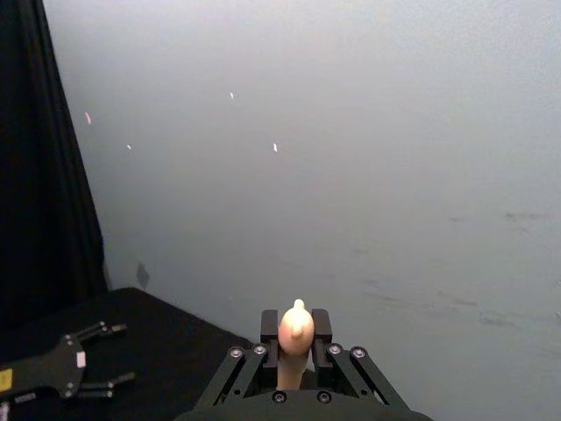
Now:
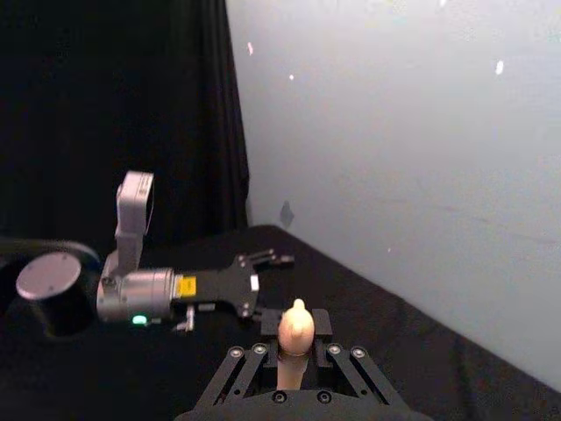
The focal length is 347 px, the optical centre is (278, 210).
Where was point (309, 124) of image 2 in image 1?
[150, 189]
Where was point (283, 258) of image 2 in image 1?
[114, 328]
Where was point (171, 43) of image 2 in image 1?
out of view
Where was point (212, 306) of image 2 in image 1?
[32, 395]
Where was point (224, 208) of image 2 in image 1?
[77, 277]
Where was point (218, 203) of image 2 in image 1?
[69, 272]
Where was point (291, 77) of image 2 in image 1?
[129, 147]
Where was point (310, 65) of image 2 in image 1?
[144, 137]
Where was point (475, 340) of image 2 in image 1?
hidden
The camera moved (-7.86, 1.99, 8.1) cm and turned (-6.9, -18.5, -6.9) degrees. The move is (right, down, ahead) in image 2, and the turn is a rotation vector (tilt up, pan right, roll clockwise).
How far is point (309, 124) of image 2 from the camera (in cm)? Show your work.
Same point in image 1: (150, 189)
Lens distortion: small
Corrected for the turn = (150, 189) rotated by (6.9, 18.5, 6.9) degrees = (272, 141)
Parallax in x = 272 - 309 = -37 px
Pixels from centre = 272 - 278 = -6 px
Depth = (focal length · move right - pixels from centre · move ahead) / parallax = (347 · (-7.86) - (-6) · 8.1) / (-37) = (-2727.42 - (-48.6)) / (-37) = -2678.82 / (-37) = 72.4 cm
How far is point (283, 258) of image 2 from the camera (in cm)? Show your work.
Same point in image 1: (114, 328)
Lens distortion: small
Corrected for the turn = (114, 328) rotated by (6.9, 18.5, 6.9) degrees = (230, 263)
Parallax in x = 230 - 283 = -53 px
Pixels from centre = 230 - 278 = -48 px
Depth = (focal length · move right - pixels from centre · move ahead) / parallax = (347 · (-7.86) - (-48) · 8.1) / (-53) = (-2727.42 - (-388.8)) / (-53) = -2338.62 / (-53) = 44.1 cm
